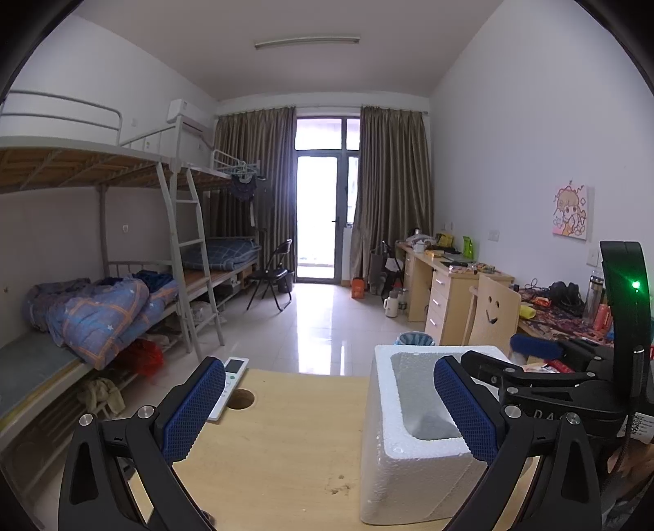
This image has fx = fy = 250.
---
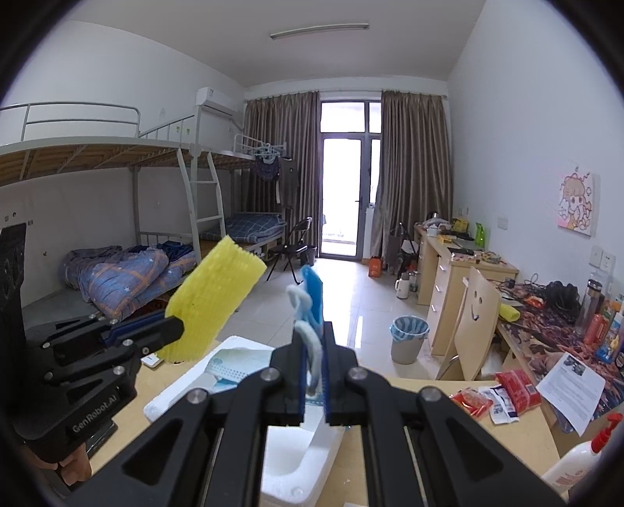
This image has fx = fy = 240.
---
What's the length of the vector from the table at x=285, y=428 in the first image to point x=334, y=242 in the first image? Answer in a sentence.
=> Going straight from the table at x=285, y=428 in the first image to point x=334, y=242 in the first image covers 11.5 ft.
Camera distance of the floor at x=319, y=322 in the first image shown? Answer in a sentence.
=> The floor at x=319, y=322 in the first image shown is at a depth of 8.2 ft.
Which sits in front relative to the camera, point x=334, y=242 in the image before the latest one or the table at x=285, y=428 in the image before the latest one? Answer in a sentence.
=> In the depth comparison of point x=334, y=242 in the image before the latest one and the table at x=285, y=428 in the image before the latest one, the closer one is the table at x=285, y=428 in the image before the latest one.
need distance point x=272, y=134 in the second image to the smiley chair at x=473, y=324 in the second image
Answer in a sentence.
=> Point x=272, y=134 in the second image and the smiley chair at x=473, y=324 in the second image are 12.4 ft apart.
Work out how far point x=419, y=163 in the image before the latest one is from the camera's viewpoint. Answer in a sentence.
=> The distance from the camera to point x=419, y=163 in the image before the latest one comes out to 10.4 ft.
